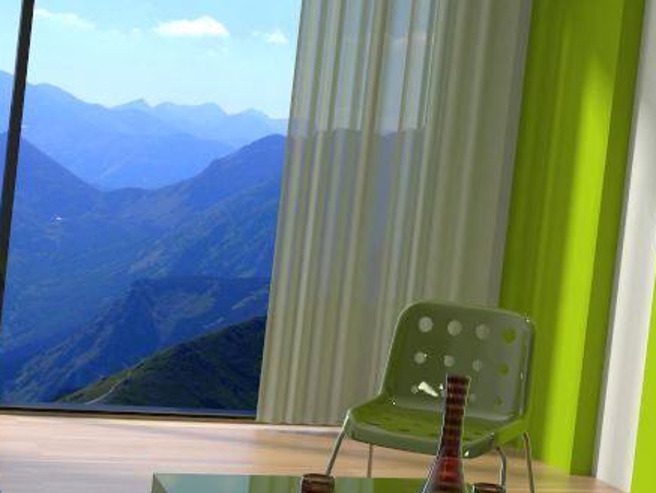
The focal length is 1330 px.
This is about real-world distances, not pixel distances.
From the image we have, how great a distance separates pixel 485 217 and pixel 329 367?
3.24ft

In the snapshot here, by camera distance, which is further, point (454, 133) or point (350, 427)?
point (454, 133)

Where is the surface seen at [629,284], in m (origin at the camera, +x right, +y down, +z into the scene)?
(1.22, 0.16, 5.32)

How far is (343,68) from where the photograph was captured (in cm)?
587

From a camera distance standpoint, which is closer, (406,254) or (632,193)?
(632,193)

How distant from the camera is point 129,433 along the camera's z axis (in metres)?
5.50

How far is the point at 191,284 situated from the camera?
12.0 meters

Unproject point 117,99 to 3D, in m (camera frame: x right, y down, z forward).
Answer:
(-1.80, -1.27, 11.84)

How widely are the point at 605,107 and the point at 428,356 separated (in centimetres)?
178

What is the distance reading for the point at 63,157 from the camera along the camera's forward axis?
11.8 metres

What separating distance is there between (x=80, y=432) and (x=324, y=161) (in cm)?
152

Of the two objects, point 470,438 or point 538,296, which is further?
point 538,296

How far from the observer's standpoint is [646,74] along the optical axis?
5.34 meters

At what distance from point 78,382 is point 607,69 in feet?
24.6

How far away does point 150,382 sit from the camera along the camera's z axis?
12007mm

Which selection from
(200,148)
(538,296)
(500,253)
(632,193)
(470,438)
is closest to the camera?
(470,438)

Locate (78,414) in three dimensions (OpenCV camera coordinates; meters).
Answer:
(-1.03, 0.70, 5.75)

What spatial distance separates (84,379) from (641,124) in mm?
7588

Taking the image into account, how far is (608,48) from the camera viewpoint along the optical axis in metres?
5.46

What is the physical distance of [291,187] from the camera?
230 inches

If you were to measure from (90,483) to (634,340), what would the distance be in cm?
215

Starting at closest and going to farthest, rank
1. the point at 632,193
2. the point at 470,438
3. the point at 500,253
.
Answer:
1. the point at 470,438
2. the point at 632,193
3. the point at 500,253

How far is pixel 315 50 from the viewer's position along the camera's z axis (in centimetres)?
579
